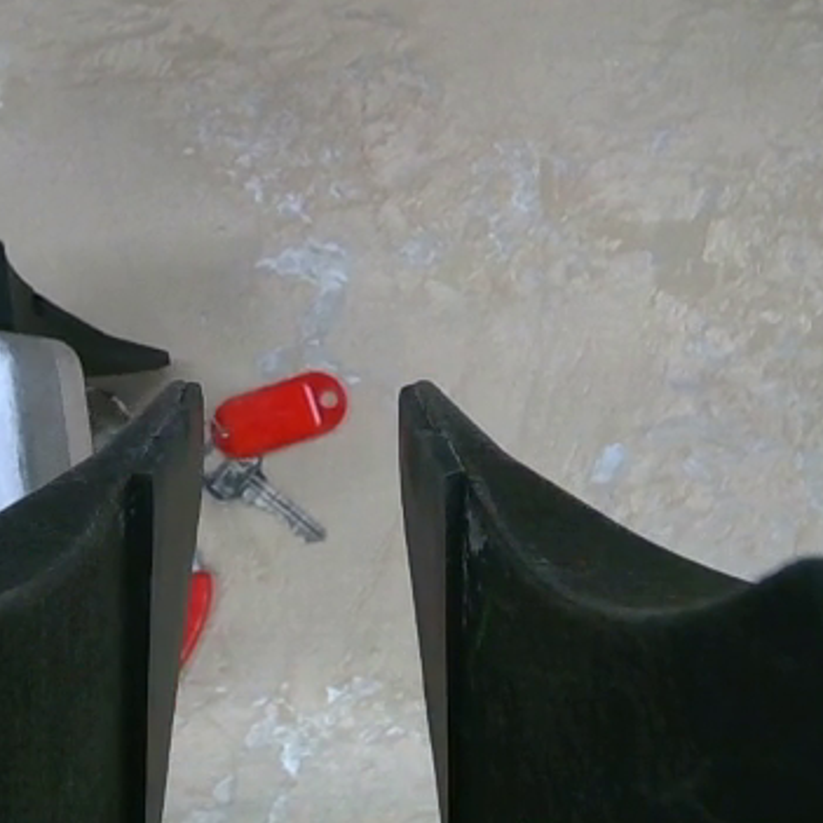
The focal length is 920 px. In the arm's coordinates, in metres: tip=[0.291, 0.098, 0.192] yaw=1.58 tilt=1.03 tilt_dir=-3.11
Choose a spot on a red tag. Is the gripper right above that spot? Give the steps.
Red tag: at (287, 411)
Where the gripper would land: (329, 418)
Error right in the picture ≈ -0.015 m
Error up in the picture ≈ 0.002 m
Picture right, in the arm's axes = (cos(yaw), sin(yaw)) = (cos(1.58), sin(1.58)) = (-0.009, 1.000)
Picture up, in the arm's axes = (-sin(yaw), cos(yaw)) = (-1.000, -0.009)
Move = error right × picture right + error up × picture up = -0.015 × (-0.009, 1.000) + 0.002 × (-1.000, -0.009) = (-0.002, -0.015) m
New position = tip + move = (0.291, 0.098) + (-0.002, -0.015) = (0.289, 0.083) m
Length of the move = √((-0.002)² + (-0.015)²) = 0.015 m
Lined up (within 0.02 m)? 0.015 < 0.02, so yes
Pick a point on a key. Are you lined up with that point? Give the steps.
Key: at (235, 479)
Where the gripper would land: (329, 418)
Error right in the picture ≈ -0.033 m
Error up in the picture ≈ -0.021 m
Picture right, in the arm's axes = (cos(yaw), sin(yaw)) = (cos(1.58), sin(1.58)) = (-0.009, 1.000)
Picture up, in the arm's axes = (-sin(yaw), cos(yaw)) = (-1.000, -0.009)
Move = error right × picture right + error up × picture up = -0.033 × (-0.009, 1.000) + (-0.021) × (-1.000, -0.009) = (0.021, -0.033) m
New position = tip + move = (0.291, 0.098) + (0.021, -0.033) = (0.312, 0.065) m
Length of the move = √(0.021² + (-0.033)²) = 0.039 m
Lined up (within 0.02 m)? 0.039 ≥ 0.02, so no
